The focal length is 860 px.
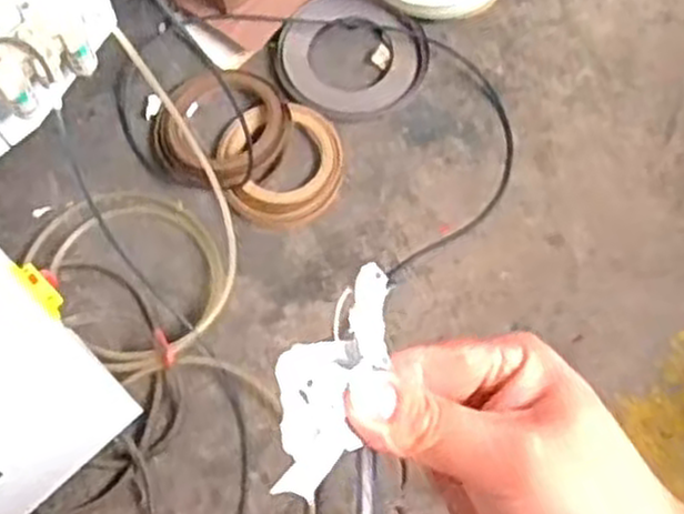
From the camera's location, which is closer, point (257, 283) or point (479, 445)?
point (479, 445)

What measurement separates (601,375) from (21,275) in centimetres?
99.4

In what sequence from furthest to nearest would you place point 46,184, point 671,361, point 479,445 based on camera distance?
point 46,184 > point 671,361 > point 479,445

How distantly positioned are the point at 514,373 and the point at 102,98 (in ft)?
5.049

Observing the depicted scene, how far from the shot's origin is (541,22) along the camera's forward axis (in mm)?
1860

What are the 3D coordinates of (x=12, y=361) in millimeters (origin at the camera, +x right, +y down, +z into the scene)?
(-403, 127, 1039)

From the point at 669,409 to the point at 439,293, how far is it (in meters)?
0.435

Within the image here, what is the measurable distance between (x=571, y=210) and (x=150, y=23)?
926mm

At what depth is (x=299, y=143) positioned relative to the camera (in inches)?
65.99

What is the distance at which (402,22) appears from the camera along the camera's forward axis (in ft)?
5.931

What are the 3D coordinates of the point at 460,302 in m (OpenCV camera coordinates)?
(0.214, 0.082, 1.564)

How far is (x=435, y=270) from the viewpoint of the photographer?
1604 mm

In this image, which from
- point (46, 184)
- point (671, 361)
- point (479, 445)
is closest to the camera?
point (479, 445)

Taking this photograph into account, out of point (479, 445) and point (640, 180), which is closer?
point (479, 445)

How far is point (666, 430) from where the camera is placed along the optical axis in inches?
58.37

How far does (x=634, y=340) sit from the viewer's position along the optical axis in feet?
5.107

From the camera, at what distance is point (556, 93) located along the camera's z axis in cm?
178.9

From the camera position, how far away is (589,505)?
0.295m

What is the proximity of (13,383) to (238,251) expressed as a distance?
0.616m

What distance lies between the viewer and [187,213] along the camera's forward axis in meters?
1.660

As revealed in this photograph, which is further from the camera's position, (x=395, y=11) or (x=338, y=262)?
(x=395, y=11)

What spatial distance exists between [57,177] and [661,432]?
4.005 ft

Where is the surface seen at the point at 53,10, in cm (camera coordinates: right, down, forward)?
(-46.7, -39.9, 135.7)
